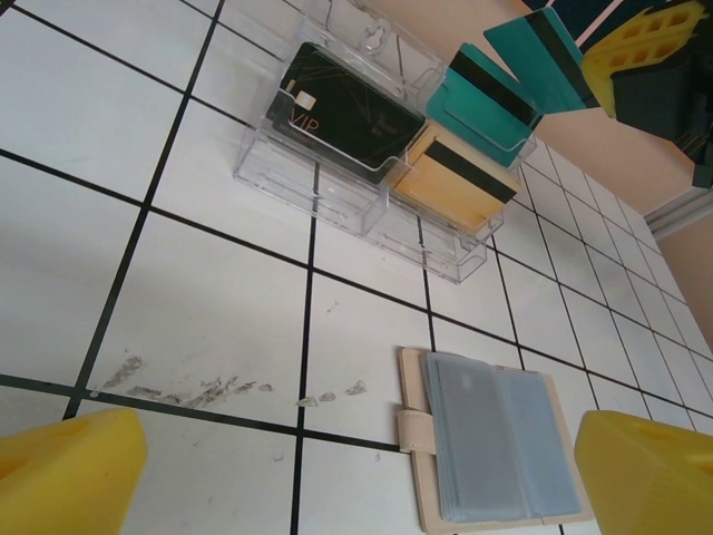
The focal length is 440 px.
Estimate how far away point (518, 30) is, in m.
0.271
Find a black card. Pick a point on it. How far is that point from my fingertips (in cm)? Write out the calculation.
Where the fingertips would meet: at (360, 430), depth: about 9.4 cm
Black card: at (354, 119), depth: about 28.0 cm
Forward = object depth - fingertip depth = 28.0 - 9.4 = 18.6 cm
Right of the fingertips: about -0.1 cm
Down from the fingertips: about -13.0 cm
Distance = sqrt(forward^2 + right^2 + down^2) = sqrt(18.6^2 + (-0.1)^2 + (-13.0)^2) = 22.7 cm
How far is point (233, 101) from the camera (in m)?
0.309
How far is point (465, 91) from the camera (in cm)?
31.3
